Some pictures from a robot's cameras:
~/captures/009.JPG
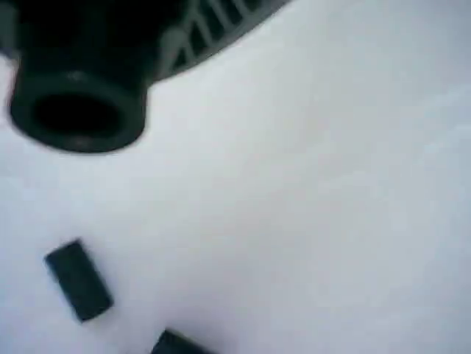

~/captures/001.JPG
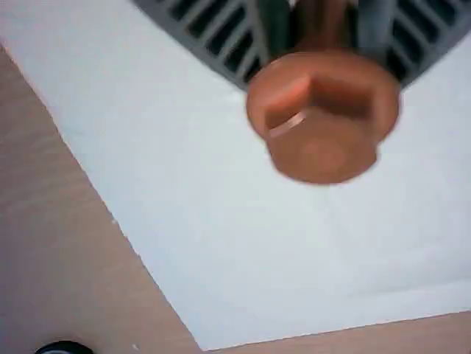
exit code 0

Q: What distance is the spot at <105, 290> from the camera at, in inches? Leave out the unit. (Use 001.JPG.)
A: 8.8
